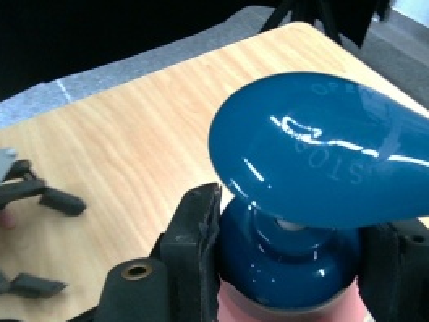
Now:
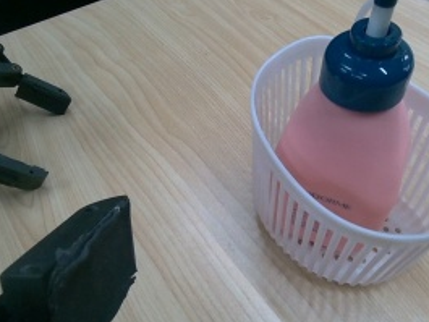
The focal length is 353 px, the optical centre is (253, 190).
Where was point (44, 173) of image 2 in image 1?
[63, 287]
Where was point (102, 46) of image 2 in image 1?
[113, 141]
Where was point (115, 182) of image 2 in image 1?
hidden
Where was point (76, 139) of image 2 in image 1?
[90, 244]
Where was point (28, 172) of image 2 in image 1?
[50, 288]
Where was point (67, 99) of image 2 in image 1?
[82, 206]
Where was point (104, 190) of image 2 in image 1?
hidden
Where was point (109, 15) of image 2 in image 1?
[120, 105]
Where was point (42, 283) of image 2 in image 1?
on the gripper
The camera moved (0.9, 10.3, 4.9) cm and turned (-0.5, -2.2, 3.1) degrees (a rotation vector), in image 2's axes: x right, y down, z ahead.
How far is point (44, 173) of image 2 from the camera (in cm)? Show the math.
Same point in image 1: (63, 287)
Lens distortion: small
Corrected for the turn = (63, 287) rotated by (0.5, 2.2, -3.1) degrees = (86, 291)
Parallax in y = 291 - 173 = 118 px
Pixels from centre = 291 - 190 = 101 px
Depth = (focal length * move down - pixels from centre * move ahead) / parallax = (353 * 10.3 - 101 * 4.9) / 118 = (3635.9 - 494.9) / 118 = 3141 / 118 = 26.6 cm
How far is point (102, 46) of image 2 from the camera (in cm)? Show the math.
Same point in image 1: (113, 141)
Lens distortion: small
Corrected for the turn = (113, 141) rotated by (0.5, 2.2, -3.1) degrees = (126, 146)
Parallax in y = 146 - 46 = 100 px
Pixels from centre = 146 - 190 = -44 px
Depth = (focal length * move down - pixels from centre * move ahead) / parallax = (353 * 10.3 - (-44) * 4.9) / 100 = (3635.9 - (-215.6)) / 100 = 3851.5 / 100 = 38.5 cm
